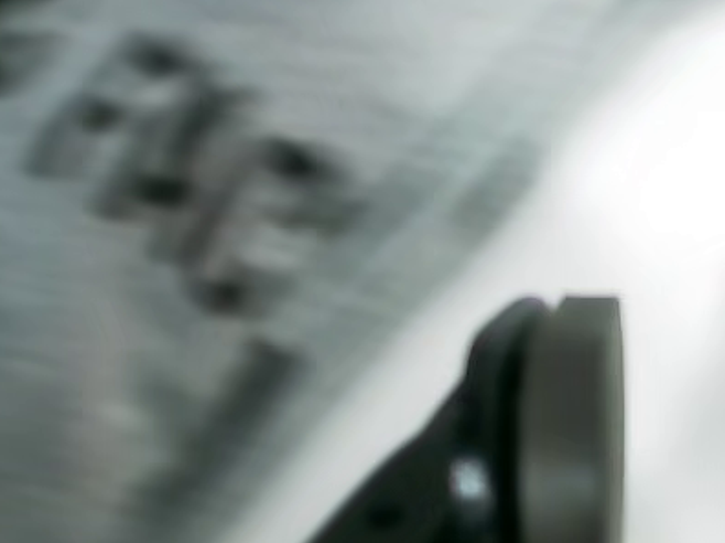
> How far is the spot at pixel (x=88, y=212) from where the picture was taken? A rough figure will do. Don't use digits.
Two hundred sixty-six millimetres
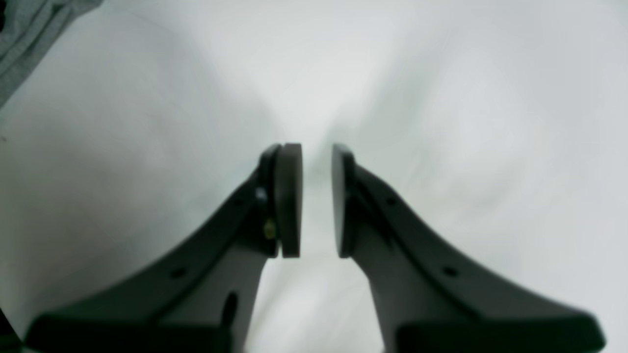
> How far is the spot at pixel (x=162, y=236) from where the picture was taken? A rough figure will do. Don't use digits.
Two hundred nineteen millimetres
